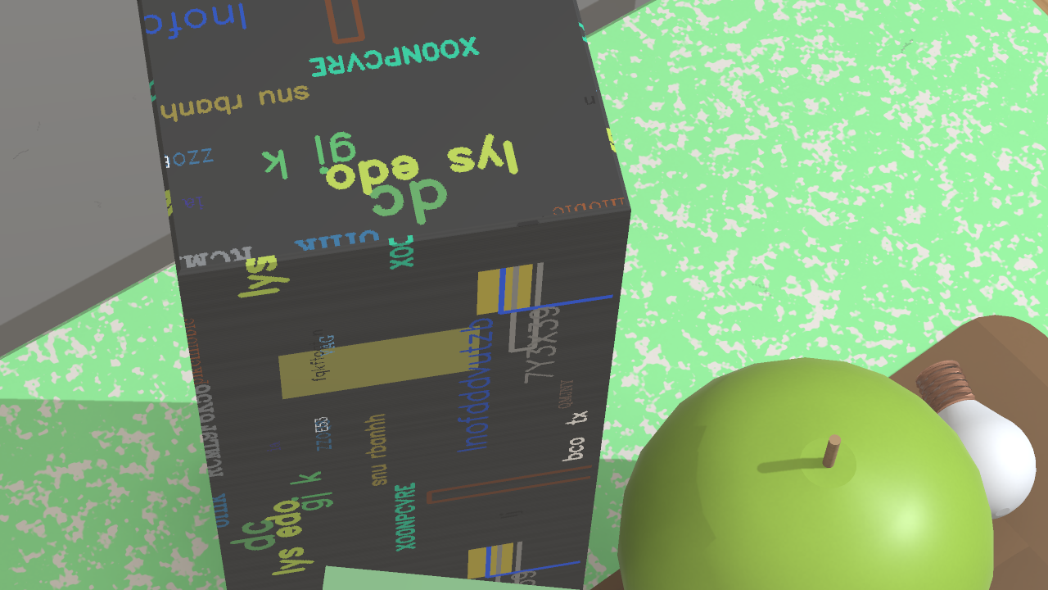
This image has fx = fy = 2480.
### Quick one: pixel x=683, y=5 nearer the lens than pixel x=345, y=521?
No.

### Quick one: pixel x=584, y=0 nearer the lens than pixel x=941, y=412?
No.

### Quick one: pixel x=395, y=450 nearer the lens than the bulb seen at x=982, y=436?
Yes.

### Quick one: pixel x=309, y=251 nearer the lens than pixel x=769, y=414?
Yes.

### Find the distance between pixel x=345, y=521 and pixel x=584, y=0.
32.4 cm.

### Estimate how far pixel x=395, y=450 lies from the bulb seen at x=982, y=436 in the physical scene.
18.2 cm.

